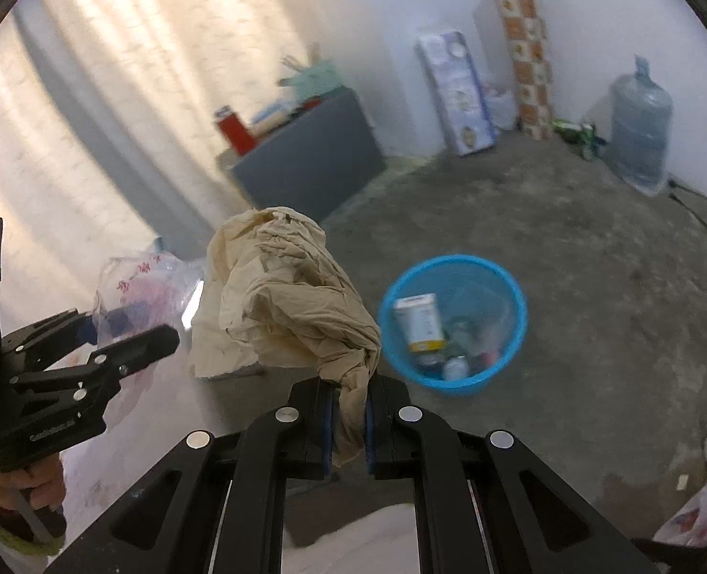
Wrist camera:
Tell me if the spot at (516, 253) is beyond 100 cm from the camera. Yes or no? no
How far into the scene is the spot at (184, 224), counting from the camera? 94.2 cm
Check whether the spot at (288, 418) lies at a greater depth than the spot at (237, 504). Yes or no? yes
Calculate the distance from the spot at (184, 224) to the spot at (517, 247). 109.6 cm
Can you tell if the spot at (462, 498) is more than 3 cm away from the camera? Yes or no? yes
